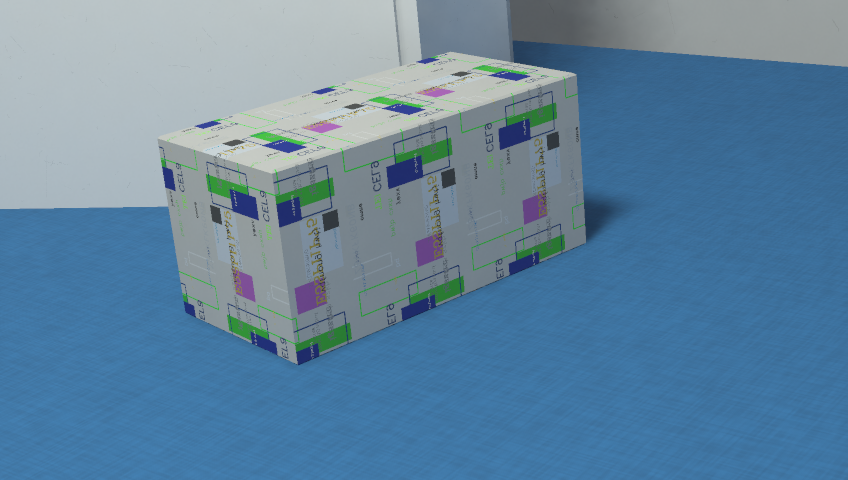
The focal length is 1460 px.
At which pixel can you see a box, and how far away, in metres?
[373,199], 0.476 metres

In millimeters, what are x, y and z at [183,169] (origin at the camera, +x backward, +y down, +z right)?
(-490, -24, -80)

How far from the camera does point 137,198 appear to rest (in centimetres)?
64.0

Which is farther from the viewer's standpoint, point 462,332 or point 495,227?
point 495,227

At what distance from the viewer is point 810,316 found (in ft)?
1.543

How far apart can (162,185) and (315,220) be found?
0.191 m

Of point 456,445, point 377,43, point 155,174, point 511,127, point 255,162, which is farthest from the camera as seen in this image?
point 155,174

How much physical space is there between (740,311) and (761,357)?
3.5 cm

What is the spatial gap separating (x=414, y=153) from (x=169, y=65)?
0.172m

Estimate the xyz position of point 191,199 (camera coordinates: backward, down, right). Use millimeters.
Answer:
(-492, -14, -78)

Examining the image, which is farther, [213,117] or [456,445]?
[213,117]

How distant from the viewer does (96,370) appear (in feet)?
1.581

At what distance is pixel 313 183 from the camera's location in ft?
1.504

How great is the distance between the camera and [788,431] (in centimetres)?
40.1

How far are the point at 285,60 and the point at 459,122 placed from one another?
133 millimetres

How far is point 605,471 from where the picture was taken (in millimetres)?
390

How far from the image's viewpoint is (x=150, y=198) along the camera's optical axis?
0.638 m

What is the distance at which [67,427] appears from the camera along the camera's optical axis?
0.444 metres
